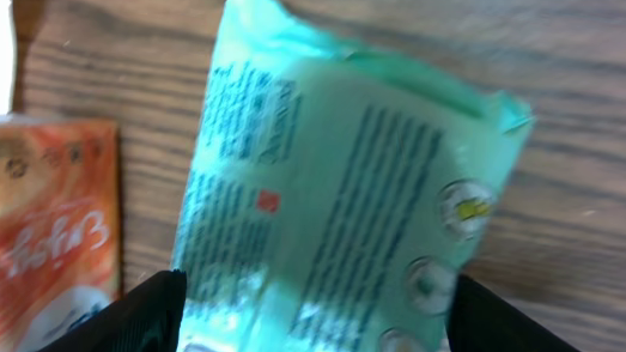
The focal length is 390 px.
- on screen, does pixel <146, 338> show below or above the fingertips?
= below
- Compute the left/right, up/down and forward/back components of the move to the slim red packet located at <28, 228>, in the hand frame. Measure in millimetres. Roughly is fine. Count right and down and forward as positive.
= (-71, -14, +7)
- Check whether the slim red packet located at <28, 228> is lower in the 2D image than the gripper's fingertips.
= no
